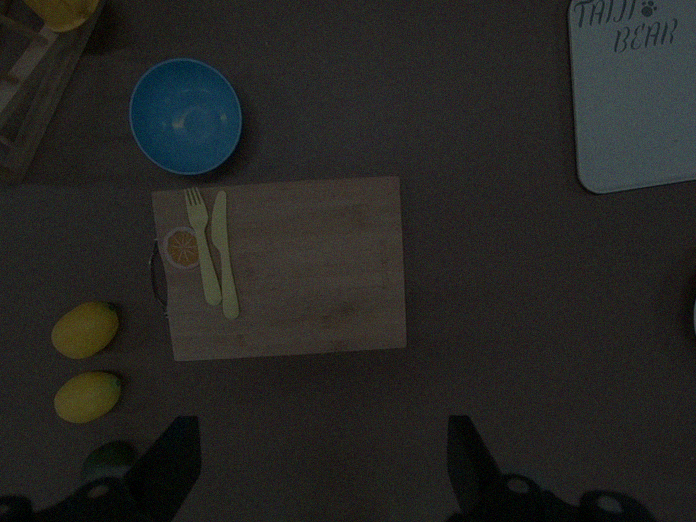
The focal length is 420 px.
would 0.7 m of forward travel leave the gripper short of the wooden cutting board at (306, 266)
No
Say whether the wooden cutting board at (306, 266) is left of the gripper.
Yes
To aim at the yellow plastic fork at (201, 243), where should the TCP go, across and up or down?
Relative to where the gripper currently aims, the yellow plastic fork at (201, 243) lies 0.188 m left and 0.058 m up.
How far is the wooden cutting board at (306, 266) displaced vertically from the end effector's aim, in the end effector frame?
Looking through the wrist camera, the vertical separation between the gripper's forward line and the wooden cutting board at (306, 266) is 0.025 m up.
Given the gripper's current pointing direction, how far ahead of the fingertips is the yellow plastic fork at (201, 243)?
Moving straight along its axis, the tool tip reaches the level of the yellow plastic fork at (201, 243) after 0.398 m.
